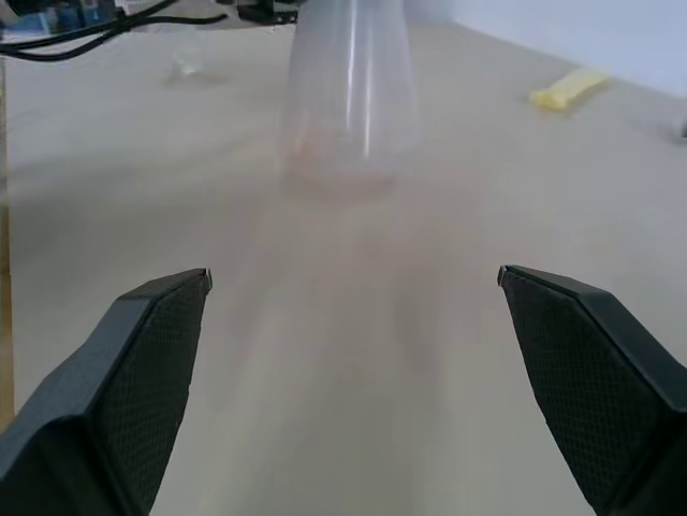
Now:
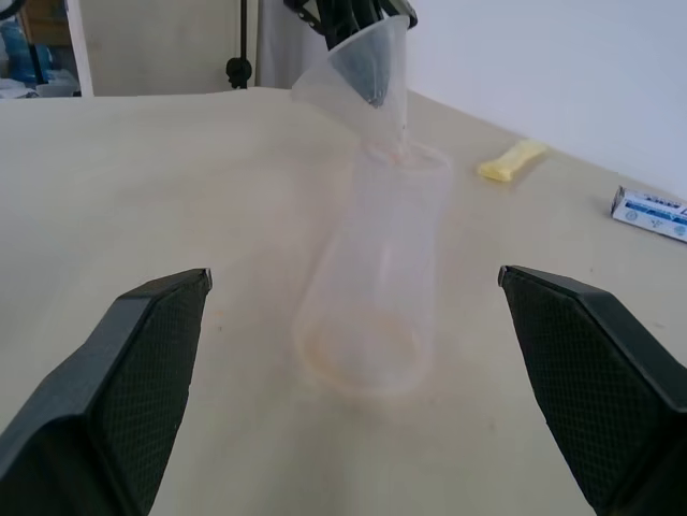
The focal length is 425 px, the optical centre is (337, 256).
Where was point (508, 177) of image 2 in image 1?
[562, 105]
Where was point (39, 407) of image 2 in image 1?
on the gripper
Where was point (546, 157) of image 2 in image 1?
[609, 85]
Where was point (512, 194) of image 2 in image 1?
[566, 121]
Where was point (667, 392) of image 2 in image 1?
on the gripper
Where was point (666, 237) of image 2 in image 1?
out of view
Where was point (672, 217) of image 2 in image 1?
out of view
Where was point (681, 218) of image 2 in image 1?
out of view
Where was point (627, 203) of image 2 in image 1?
out of view
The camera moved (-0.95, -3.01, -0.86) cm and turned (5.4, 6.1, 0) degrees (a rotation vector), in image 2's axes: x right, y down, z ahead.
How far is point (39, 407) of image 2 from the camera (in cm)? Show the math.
Same point in image 1: it moves with the camera, so can't triangulate
Depth by eye ≈ 5.5 cm
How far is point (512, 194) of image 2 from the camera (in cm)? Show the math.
Same point in image 1: (566, 121)
Lens distortion: small
With the camera's turn undone = (566, 121) rotated by (-5.4, -6.1, 0) degrees = (506, 169)
Shift in y = 169 - 194 = -25 px
Pixels from centre = 169 - 256 = -87 px
Depth = (focal length · move down - pixels from centre · move ahead) / shift = (425 · (-3.01) - (-87) · (-0.86)) / (-25) = (-1279.25 - 74.82) / (-25) = -1354.07 / (-25) = 54.2 cm
